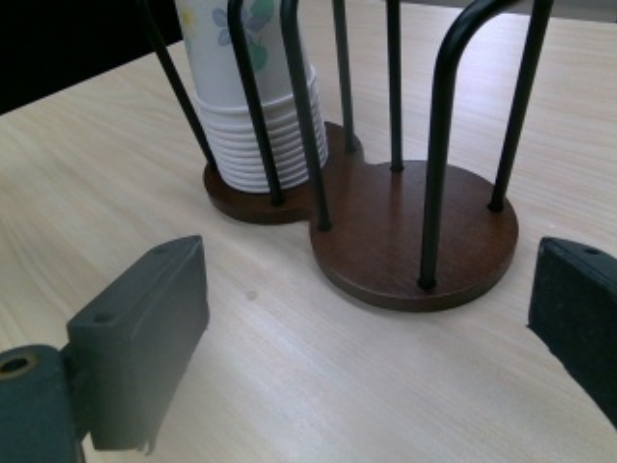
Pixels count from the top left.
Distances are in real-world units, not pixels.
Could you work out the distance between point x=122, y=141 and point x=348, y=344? About 11.0 in
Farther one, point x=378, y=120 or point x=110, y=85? Point x=110, y=85
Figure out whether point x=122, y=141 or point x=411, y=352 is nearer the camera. Point x=411, y=352
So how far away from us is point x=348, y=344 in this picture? About 7.2 in
